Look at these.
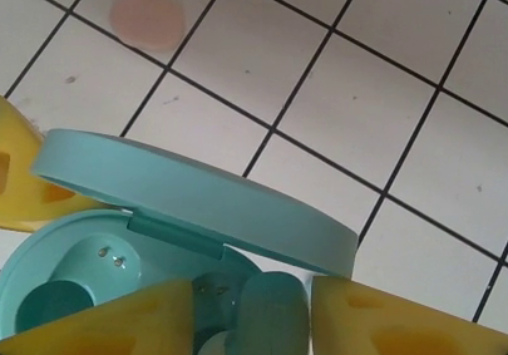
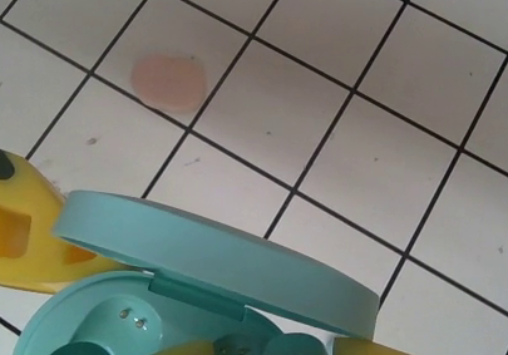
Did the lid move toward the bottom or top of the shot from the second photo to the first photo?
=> Top.
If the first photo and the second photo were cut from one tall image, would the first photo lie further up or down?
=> Down.
